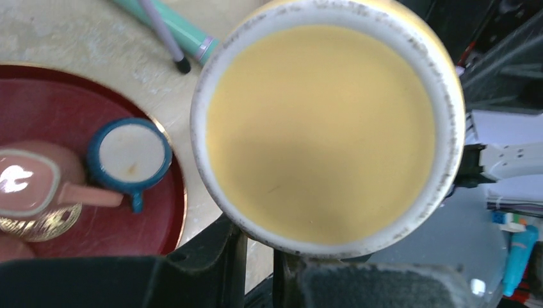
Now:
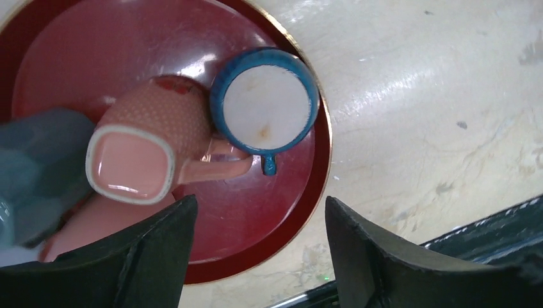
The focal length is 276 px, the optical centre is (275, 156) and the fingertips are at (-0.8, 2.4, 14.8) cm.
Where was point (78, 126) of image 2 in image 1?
out of view
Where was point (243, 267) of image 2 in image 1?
out of view
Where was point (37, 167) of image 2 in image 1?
out of view
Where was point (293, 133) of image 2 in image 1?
[154, 169]
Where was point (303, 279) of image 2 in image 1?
out of view
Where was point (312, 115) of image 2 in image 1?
[167, 155]
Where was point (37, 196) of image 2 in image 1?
out of view
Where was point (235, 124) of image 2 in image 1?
[109, 164]
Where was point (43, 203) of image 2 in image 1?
out of view
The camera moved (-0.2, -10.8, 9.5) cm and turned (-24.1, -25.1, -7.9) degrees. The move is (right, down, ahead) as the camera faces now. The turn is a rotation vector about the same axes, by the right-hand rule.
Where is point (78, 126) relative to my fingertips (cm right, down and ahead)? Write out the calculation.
Same point in image 1: out of view, so can't triangulate
Depth ≈ 23.6 cm
Right of the camera ≈ -17.1 cm
Down from the camera ≈ -2.6 cm
From the fingertips = (right, down, depth) - fingertips = (-17.1, -2.6, 23.6) - (-0.8, 2.4, 14.8) = (-16.3, -5.0, 8.8) cm
Between the fingers? no
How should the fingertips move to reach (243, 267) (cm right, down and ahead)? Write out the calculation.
Same point in image 1: out of view, so can't triangulate
Depth ≈ 30.6 cm
Right of the camera ≈ -3.7 cm
Down from the camera ≈ 12.4 cm
From the fingertips = (right, down, depth) - fingertips = (-3.7, 12.4, 30.6) - (-0.8, 2.4, 14.8) = (-2.9, 10.0, 15.8) cm
Between the fingers? no
